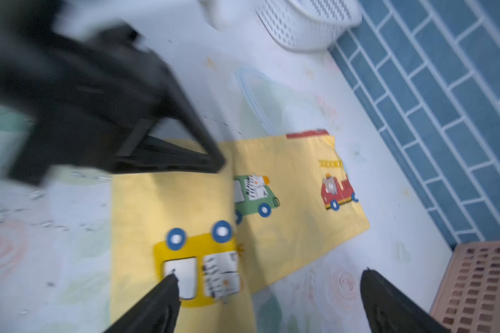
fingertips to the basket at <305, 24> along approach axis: 37.7 cm.
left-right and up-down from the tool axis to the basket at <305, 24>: Right: 7.5 cm, up: 16.2 cm.
